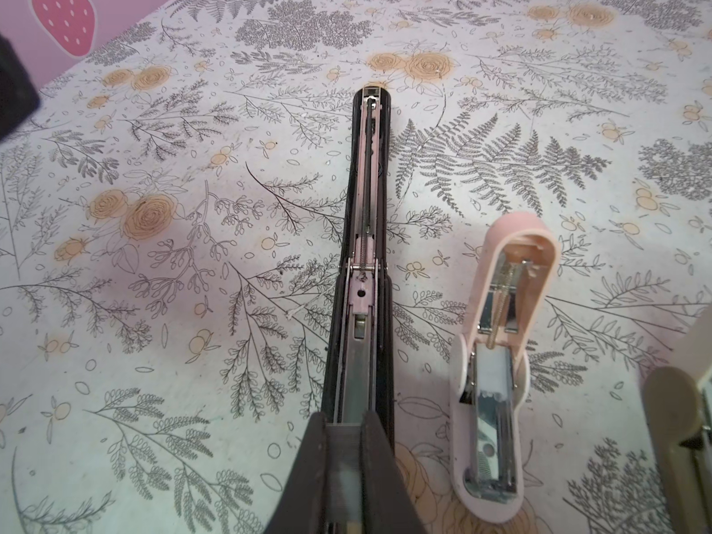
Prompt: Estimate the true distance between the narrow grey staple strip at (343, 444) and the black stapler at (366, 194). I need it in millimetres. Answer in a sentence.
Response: The black stapler at (366, 194) lies at a distance from the narrow grey staple strip at (343, 444) of about 125 mm.

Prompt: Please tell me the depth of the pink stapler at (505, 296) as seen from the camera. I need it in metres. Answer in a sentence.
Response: The pink stapler at (505, 296) lies at roughly 0.121 m from the camera.

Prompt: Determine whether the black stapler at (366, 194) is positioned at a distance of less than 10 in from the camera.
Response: yes

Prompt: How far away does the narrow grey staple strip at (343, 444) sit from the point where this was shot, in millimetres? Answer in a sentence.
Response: The estimated depth of the narrow grey staple strip at (343, 444) from the camera is 84 mm.

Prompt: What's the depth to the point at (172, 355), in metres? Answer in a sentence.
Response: Seen from the camera, the point at (172, 355) lies at a depth of 0.165 m.

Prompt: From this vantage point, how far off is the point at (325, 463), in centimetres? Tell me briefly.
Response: The point at (325, 463) sits 7.8 cm from the camera.

